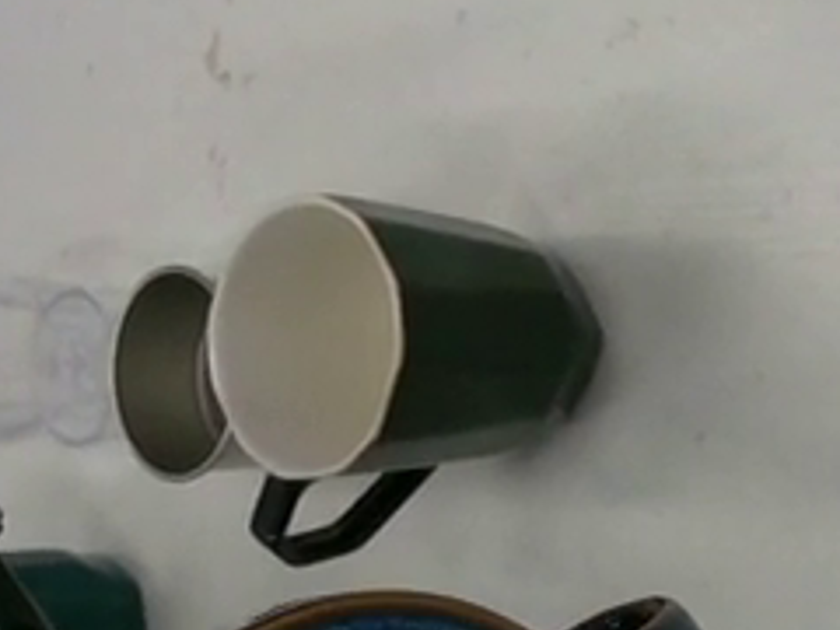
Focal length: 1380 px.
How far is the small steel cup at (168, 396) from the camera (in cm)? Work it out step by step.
Physical span ≈ 7.4 cm
Edges: (156, 276), (177, 478)
Span in the image = √((177 − 156)² + (478 − 276)²) = 203 px
Depth = focal length × physical span ÷ span in the image = 1380 × 7.4 ÷ 203 = 50.3 cm
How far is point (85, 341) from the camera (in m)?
0.62
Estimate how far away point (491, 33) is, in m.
0.49
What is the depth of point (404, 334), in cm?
38.0
